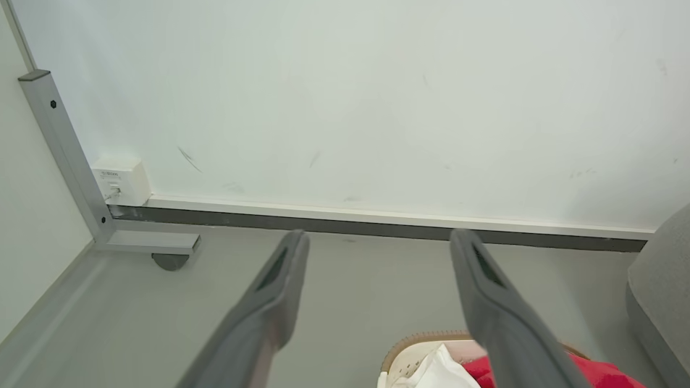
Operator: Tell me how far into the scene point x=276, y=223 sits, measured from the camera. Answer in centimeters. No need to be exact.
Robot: 85 centimeters
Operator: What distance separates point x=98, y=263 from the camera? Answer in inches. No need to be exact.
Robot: 29 inches
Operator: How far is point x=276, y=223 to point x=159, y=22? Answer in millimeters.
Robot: 453 millimeters
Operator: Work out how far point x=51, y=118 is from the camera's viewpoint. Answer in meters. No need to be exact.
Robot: 0.57 meters
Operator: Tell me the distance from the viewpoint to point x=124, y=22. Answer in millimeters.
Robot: 641 millimeters
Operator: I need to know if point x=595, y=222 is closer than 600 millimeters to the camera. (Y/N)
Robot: N
